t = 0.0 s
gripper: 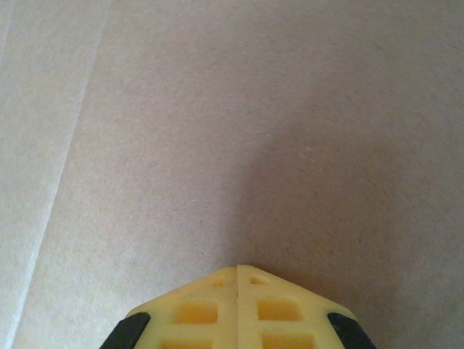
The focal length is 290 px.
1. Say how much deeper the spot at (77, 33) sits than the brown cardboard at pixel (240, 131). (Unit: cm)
2.0 centimetres
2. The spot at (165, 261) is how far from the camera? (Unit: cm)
10.7 centimetres
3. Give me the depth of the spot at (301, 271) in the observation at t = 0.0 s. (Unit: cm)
8.9 centimetres
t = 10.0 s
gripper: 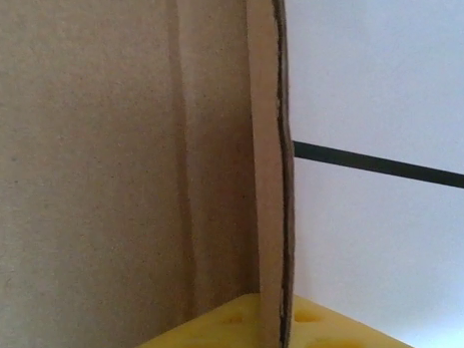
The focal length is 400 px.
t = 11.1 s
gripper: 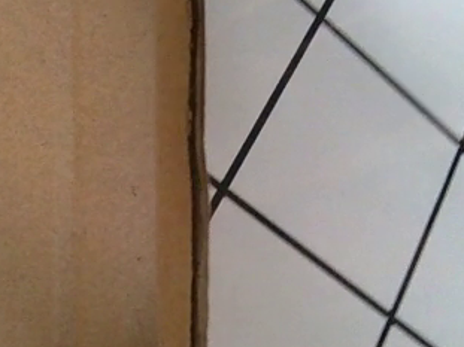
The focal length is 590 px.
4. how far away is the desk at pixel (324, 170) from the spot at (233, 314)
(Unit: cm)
7.8 centimetres
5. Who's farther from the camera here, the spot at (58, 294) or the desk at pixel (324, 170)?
the desk at pixel (324, 170)
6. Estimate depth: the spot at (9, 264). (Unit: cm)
17.5 centimetres
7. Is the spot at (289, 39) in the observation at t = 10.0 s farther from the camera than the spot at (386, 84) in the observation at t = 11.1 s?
no
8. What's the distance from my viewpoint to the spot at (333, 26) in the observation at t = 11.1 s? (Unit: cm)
28.8 centimetres
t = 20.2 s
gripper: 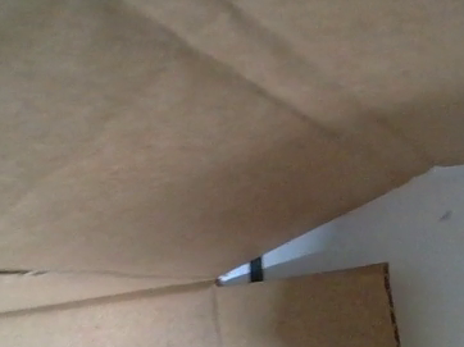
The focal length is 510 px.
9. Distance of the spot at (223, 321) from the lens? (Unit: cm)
12.4 centimetres
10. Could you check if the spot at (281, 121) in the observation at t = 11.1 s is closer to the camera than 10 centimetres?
no
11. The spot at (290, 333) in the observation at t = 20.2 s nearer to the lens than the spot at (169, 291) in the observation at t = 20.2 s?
yes
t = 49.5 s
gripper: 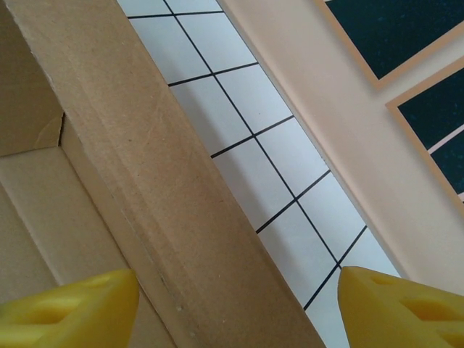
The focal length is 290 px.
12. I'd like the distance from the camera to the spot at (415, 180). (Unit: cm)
39.4 centimetres
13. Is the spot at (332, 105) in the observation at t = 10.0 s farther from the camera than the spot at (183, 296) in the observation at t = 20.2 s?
no
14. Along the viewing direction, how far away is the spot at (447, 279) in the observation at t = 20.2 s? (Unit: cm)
9.6 centimetres
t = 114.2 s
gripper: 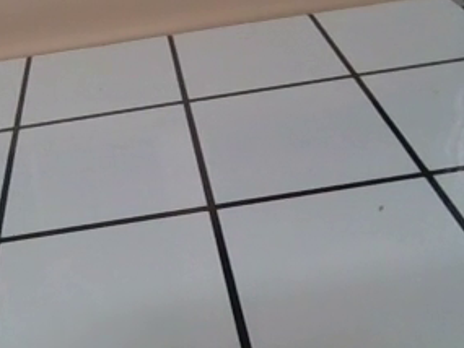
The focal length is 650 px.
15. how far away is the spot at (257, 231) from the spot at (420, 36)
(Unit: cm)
20.9 centimetres
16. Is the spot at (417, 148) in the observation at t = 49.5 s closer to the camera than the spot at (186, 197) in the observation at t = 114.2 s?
no
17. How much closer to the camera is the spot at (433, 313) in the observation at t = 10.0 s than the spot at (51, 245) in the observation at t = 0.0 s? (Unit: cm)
2.0 centimetres
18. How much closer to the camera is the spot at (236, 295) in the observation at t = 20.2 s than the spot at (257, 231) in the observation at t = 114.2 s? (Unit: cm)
15.7 centimetres
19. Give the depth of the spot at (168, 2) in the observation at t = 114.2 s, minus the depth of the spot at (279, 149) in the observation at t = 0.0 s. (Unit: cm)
38.7 centimetres
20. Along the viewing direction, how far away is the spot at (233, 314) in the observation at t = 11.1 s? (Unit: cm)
23.2 centimetres
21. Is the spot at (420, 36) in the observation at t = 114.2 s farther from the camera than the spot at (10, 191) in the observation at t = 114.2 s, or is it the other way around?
the spot at (420, 36) in the observation at t = 114.2 s
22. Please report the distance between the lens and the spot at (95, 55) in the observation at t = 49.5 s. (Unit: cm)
11.8 centimetres
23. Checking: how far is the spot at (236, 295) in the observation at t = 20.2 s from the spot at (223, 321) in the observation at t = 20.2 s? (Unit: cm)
0.8 centimetres
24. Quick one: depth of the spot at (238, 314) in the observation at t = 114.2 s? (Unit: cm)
24.2 centimetres
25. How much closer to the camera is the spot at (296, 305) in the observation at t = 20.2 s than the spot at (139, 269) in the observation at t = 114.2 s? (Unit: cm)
15.1 centimetres
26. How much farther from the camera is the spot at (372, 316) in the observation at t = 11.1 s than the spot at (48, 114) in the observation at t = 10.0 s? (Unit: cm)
17.9 centimetres
